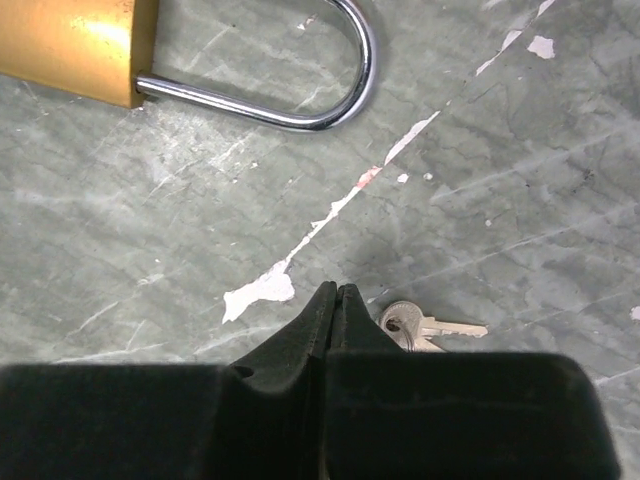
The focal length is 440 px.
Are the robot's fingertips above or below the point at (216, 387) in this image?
above

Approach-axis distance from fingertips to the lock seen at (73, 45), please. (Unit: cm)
3.9 cm

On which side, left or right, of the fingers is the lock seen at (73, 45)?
left

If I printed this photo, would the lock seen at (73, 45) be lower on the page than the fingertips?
no

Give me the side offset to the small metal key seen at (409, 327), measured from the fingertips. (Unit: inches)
1.0 in to the right

